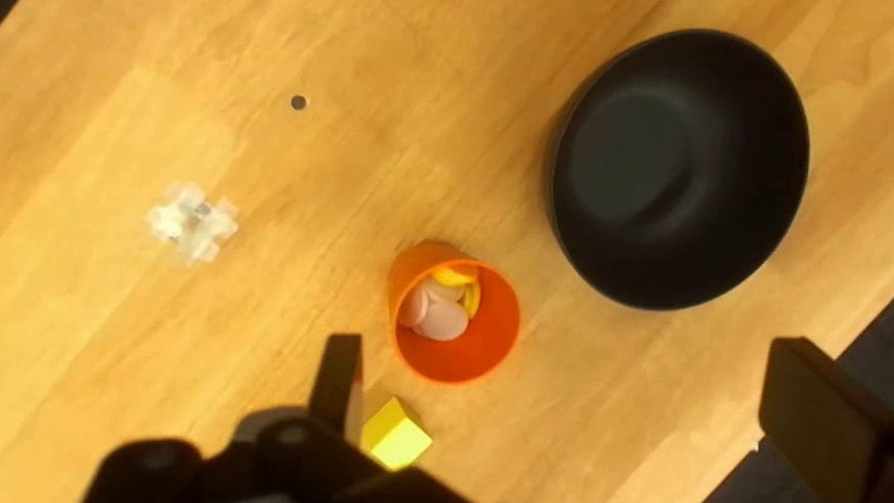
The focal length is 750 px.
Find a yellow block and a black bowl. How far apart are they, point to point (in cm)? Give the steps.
Yellow block: pixel (396, 435), depth: about 51.0 cm
Black bowl: pixel (682, 178), depth: about 51.9 cm
Offset in the image plane: about 26.5 cm
Depth offset = 51.9 - 51.0 = 0.9 cm
Distance = sqrt(offset in the image plane^2 + depth offset^2) = sqrt(26.5^2 + 0.9^2) = 26.5 cm
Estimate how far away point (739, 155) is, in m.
0.502
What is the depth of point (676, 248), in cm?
51.9
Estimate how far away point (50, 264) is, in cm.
45.9
